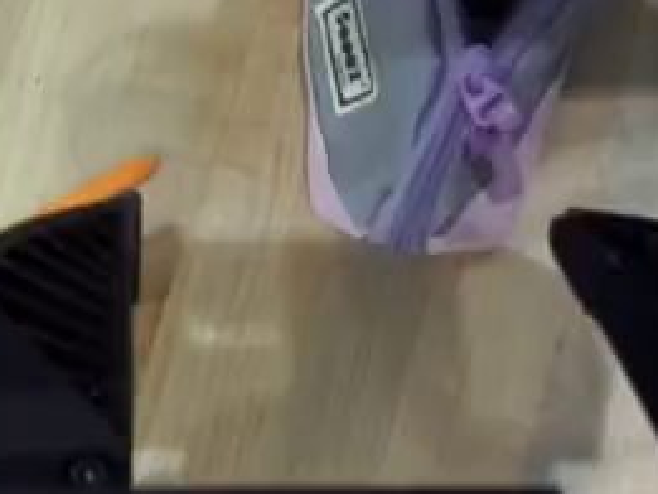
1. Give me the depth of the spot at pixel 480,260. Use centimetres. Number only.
35.6
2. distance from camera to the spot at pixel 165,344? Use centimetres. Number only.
34.5
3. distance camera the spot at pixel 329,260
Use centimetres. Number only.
35.2
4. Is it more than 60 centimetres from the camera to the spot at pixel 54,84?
No
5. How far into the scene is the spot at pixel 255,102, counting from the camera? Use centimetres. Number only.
35.6
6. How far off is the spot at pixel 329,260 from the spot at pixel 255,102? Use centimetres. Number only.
6.7
